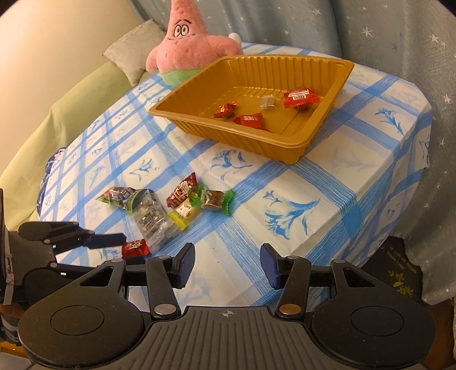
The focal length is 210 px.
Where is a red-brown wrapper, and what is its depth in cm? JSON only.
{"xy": [189, 184], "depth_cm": 26.2}
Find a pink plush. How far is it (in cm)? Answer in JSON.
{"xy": [187, 49], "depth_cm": 37.1}
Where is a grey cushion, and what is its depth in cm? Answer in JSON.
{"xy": [128, 53], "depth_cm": 105.6}
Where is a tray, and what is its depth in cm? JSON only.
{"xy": [244, 78], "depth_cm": 38.0}
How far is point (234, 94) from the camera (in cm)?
38.7
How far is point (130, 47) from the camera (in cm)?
105.0
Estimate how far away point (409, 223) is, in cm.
61.2
